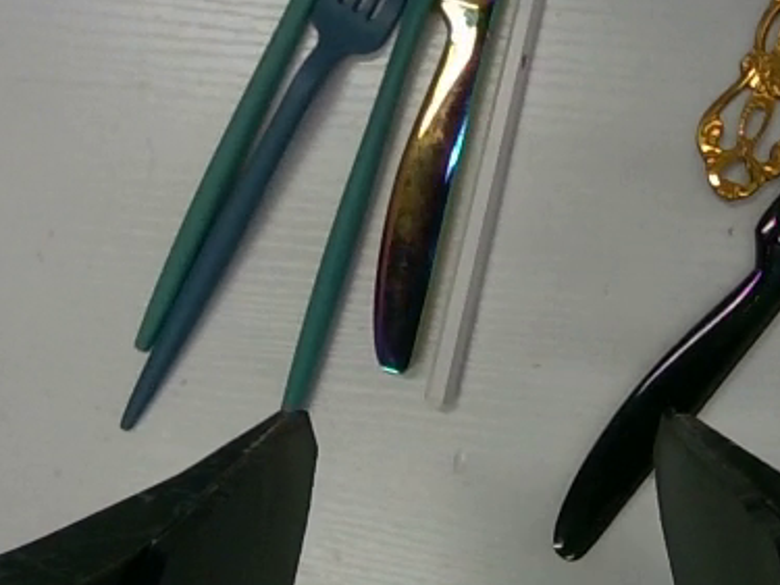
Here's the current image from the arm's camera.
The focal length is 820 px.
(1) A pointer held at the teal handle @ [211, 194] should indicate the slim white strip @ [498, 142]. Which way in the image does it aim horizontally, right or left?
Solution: right
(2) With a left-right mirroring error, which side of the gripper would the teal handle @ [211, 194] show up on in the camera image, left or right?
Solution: right
